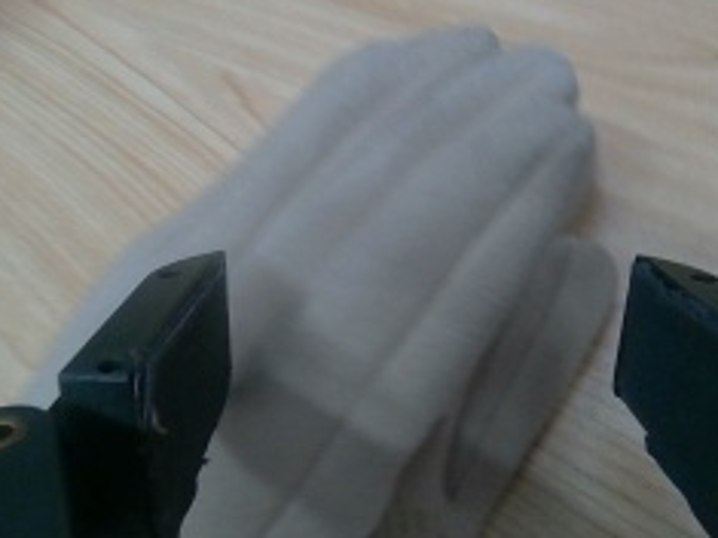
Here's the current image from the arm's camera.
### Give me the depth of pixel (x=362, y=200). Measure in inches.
About 4.9 in.

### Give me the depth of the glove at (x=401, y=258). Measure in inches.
About 4.2 in.

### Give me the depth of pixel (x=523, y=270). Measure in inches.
About 4.3 in.

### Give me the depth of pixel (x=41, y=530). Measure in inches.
About 2.1 in.

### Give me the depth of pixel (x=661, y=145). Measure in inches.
About 6.0 in.

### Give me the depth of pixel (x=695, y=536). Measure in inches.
About 4.5 in.

